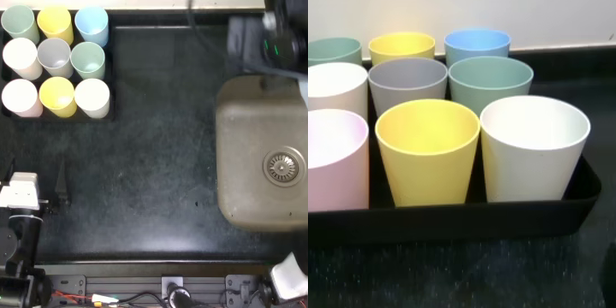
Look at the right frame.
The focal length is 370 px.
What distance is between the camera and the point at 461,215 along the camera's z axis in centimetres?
28.6

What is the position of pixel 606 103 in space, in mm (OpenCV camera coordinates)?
(194, -69, 527)

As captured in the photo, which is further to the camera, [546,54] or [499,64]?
[546,54]

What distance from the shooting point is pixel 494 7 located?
0.493 m

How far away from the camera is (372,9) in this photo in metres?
0.476

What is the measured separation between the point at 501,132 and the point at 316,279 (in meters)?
0.193

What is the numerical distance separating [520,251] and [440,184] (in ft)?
0.281

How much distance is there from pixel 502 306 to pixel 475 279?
0.090ft

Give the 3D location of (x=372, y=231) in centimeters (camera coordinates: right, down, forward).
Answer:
(-7.1, 6.0, 28.1)

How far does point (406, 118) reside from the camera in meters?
0.314

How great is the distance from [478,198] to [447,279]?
0.088 meters

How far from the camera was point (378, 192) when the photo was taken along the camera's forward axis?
1.124ft

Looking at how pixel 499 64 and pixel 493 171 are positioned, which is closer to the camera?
pixel 493 171

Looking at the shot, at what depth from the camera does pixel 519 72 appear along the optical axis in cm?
40.0

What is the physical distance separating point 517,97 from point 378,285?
19.2 centimetres

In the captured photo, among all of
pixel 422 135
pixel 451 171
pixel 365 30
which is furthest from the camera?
pixel 365 30

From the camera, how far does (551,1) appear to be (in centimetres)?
49.6

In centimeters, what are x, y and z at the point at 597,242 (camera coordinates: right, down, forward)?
(10.6, 7.0, 30.9)

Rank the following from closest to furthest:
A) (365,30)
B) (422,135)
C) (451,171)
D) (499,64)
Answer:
(451,171) → (422,135) → (499,64) → (365,30)

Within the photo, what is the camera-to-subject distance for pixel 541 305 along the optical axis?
0.847ft

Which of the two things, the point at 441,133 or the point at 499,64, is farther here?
the point at 499,64

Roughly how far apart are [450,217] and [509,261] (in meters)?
0.056

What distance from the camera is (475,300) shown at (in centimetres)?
25.6
